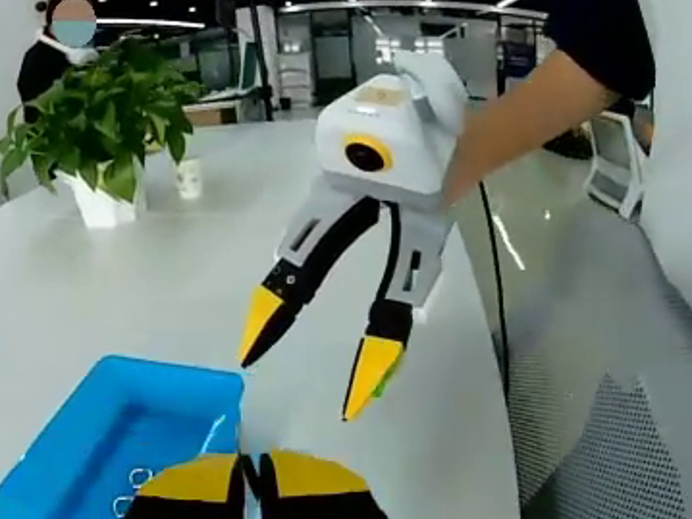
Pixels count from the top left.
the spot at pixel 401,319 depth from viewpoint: 221mm
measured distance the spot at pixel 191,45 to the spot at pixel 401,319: 6059mm
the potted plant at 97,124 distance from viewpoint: 500mm
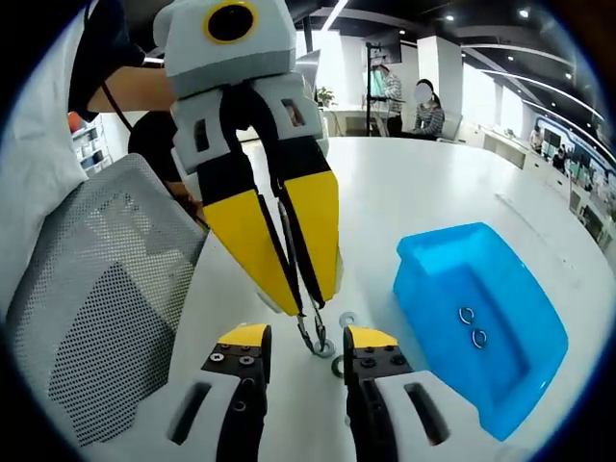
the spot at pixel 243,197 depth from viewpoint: 70mm
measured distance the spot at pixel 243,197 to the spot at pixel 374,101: 2139mm
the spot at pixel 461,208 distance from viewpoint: 269mm
